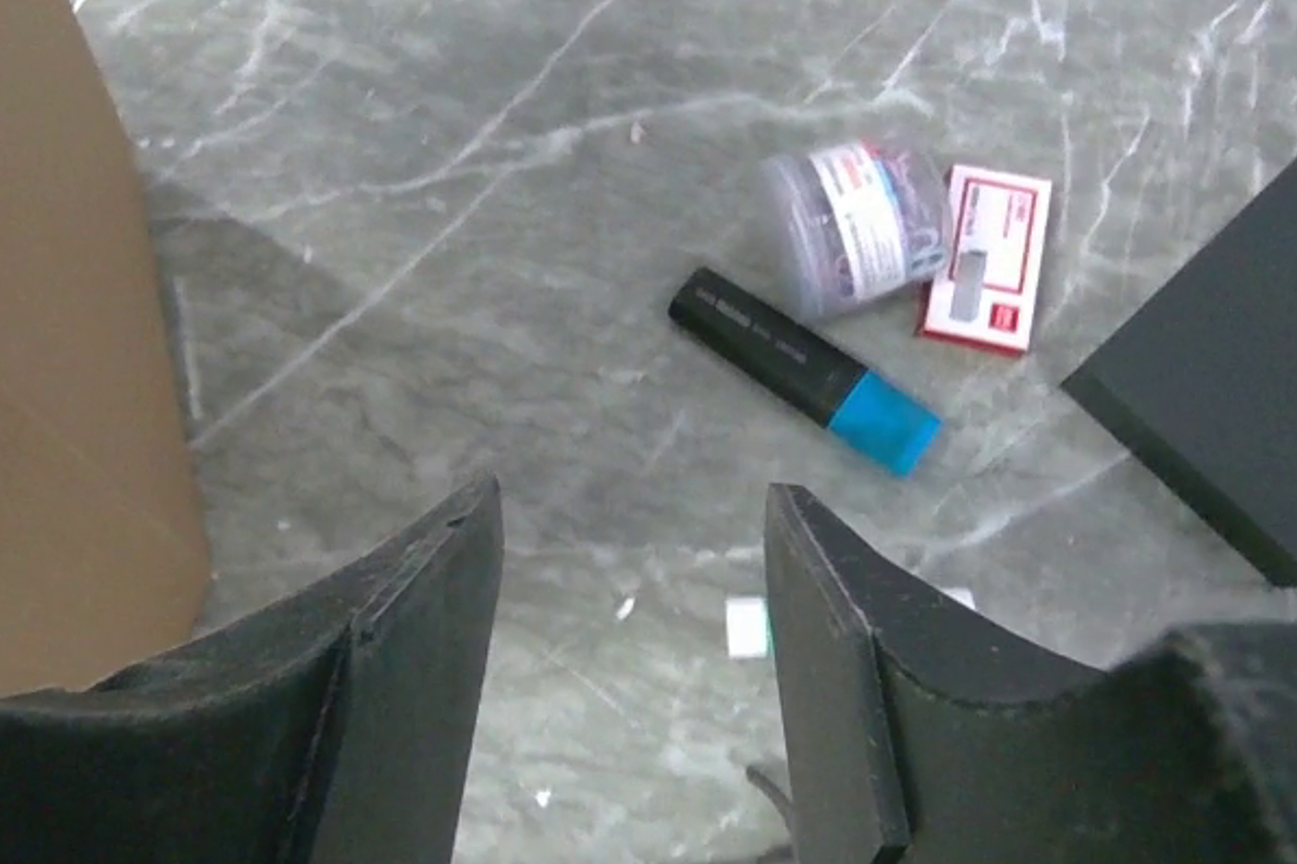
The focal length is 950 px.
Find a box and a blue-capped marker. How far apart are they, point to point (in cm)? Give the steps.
Box: pixel (982, 294), depth ≈ 34.2 cm
Blue-capped marker: pixel (828, 386), depth ≈ 33.3 cm
Offset across the image ≈ 6.6 cm
Depth offset = 34.2 − 33.3 = 0.9 cm
Total distance = √(offset across the image² + depth offset²) = √(6.6² + 0.9²) = 6.7 cm
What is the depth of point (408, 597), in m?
0.10
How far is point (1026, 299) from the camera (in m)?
0.34
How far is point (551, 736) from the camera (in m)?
0.32
